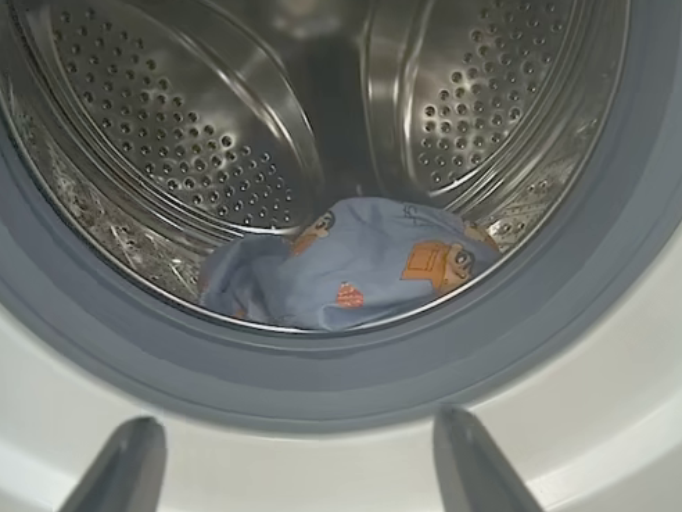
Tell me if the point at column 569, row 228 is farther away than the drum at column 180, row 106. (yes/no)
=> No
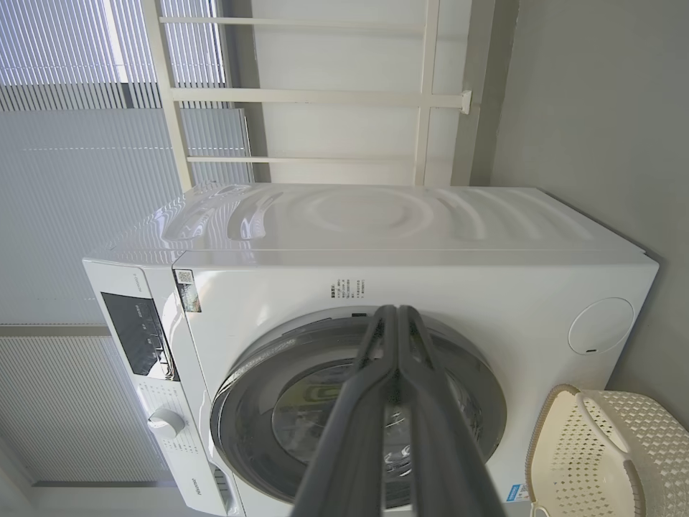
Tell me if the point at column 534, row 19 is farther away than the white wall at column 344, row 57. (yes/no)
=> No
